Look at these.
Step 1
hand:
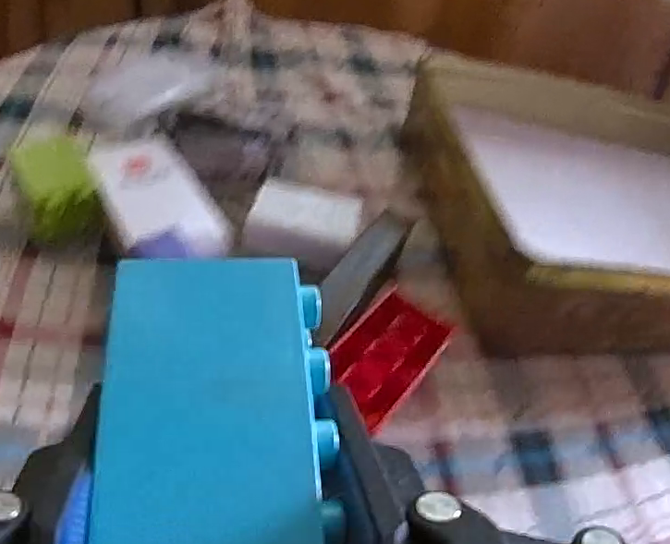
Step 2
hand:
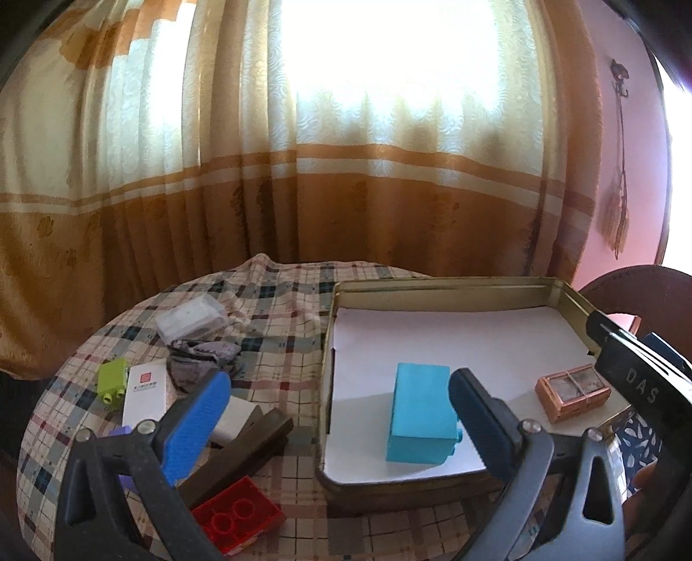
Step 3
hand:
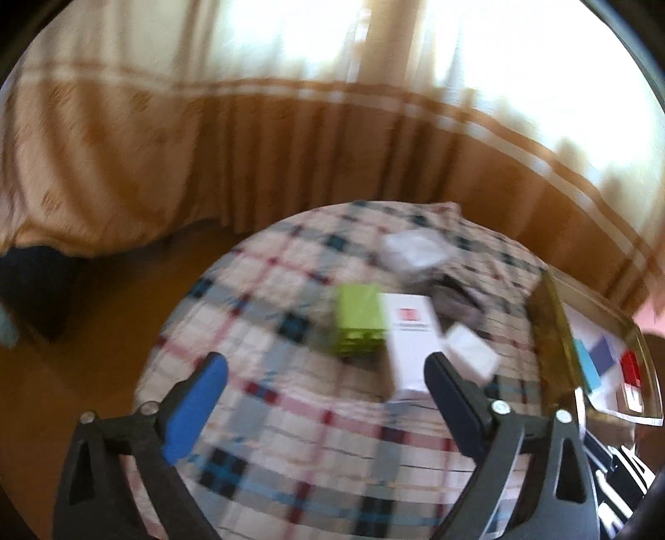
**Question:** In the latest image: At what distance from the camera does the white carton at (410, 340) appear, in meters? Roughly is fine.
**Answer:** 0.15

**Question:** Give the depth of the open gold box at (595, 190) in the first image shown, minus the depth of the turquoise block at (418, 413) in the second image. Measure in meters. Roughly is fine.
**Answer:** 0.21

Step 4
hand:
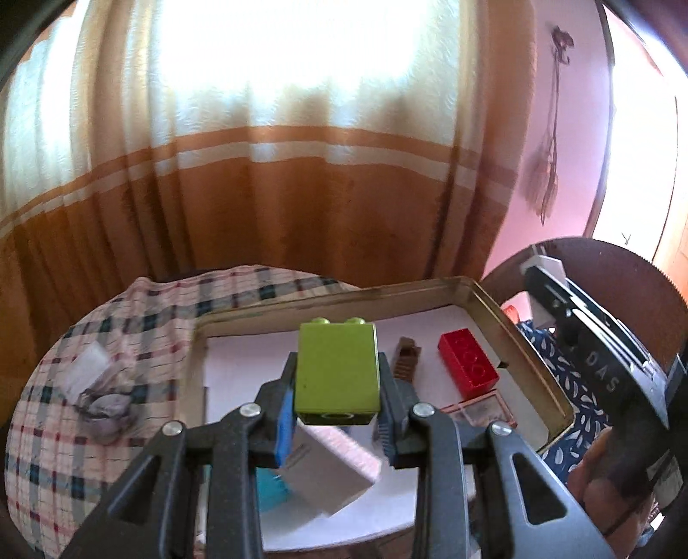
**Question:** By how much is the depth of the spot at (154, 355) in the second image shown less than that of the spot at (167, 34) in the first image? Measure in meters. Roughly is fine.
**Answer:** 0.16

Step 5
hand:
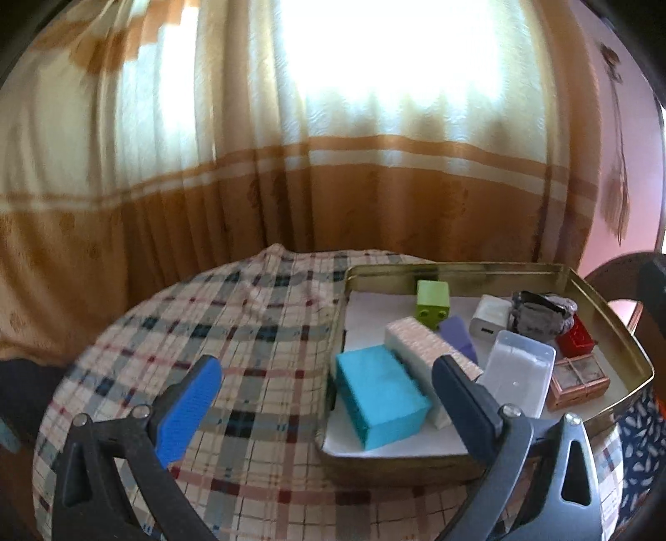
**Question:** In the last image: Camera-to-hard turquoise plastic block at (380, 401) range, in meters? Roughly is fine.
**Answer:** 0.13

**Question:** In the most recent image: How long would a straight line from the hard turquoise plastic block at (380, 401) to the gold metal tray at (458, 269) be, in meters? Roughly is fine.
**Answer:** 0.18

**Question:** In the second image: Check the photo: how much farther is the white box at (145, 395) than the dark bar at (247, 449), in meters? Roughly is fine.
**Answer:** 0.02

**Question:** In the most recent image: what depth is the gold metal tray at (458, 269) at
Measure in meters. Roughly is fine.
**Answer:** 0.25

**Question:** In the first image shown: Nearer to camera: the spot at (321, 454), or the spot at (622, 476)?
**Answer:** spot at (321, 454)

